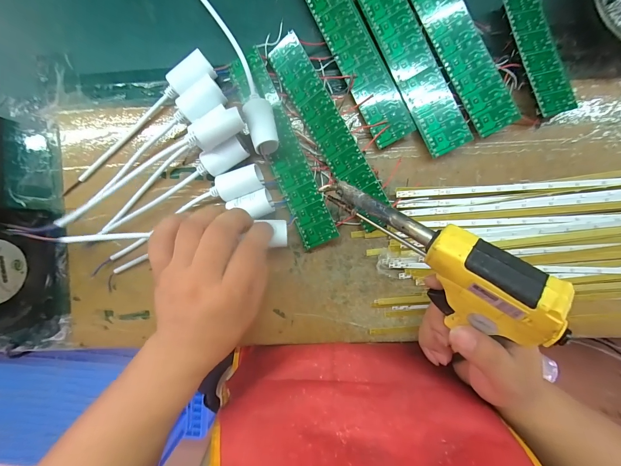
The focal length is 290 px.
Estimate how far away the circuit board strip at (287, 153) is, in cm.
29.2
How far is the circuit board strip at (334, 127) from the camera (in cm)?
28.7
